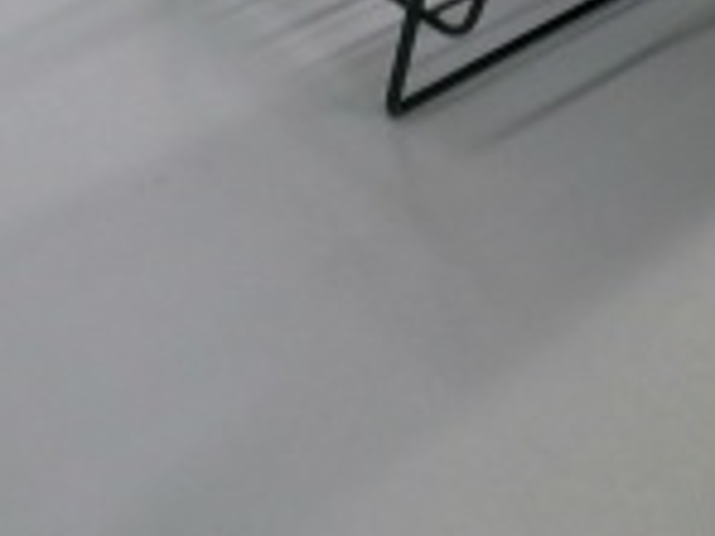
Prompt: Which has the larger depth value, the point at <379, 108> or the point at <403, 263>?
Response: The point at <379, 108>

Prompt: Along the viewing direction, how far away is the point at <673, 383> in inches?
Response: 10.3 inches

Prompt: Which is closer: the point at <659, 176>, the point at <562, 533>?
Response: The point at <562, 533>

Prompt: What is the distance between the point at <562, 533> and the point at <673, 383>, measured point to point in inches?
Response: 2.1 inches

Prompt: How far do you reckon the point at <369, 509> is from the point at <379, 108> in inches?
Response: 5.3 inches

